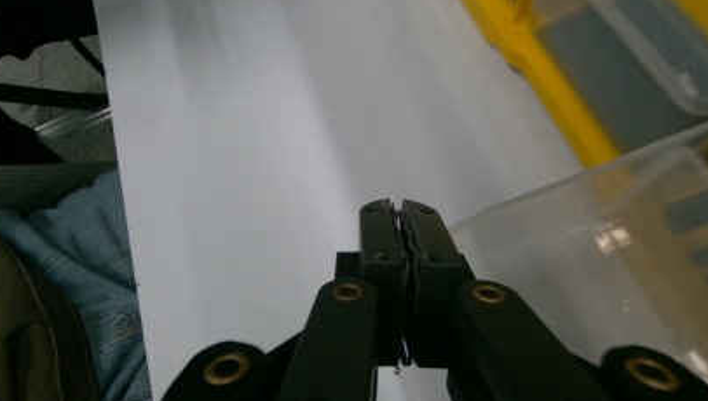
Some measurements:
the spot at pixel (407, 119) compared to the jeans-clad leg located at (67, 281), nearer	the spot at pixel (407, 119)
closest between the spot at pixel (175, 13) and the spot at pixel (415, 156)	the spot at pixel (415, 156)
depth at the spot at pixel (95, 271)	345 mm
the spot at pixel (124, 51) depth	326 mm
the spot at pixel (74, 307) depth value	323 mm
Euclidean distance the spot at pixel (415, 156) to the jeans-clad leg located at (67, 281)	324 mm
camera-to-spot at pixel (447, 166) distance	222 mm
